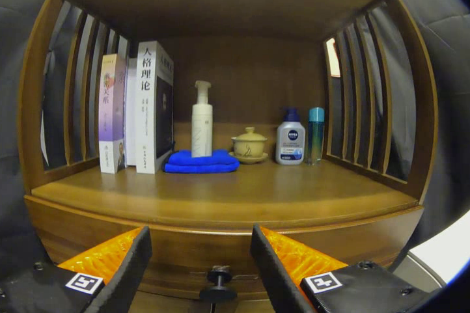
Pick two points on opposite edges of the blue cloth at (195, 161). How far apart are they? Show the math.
Actual size ≈ 12.4 cm
Endpoints: (168, 161), (237, 161)
Size in the image = 237 - 168 = 69 px
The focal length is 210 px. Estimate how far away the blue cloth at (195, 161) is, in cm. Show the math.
Distance from the camera = focal length × actual size / size in the image = 210 × 12.4 / 69 = 37.7 cm
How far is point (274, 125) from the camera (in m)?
0.517
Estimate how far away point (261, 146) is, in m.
0.439
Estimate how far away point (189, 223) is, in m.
0.195
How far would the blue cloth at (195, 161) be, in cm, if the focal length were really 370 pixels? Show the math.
Distance from the camera = focal length × actual size / size in the image = 370 × 12.4 / 69 = 66.5 cm
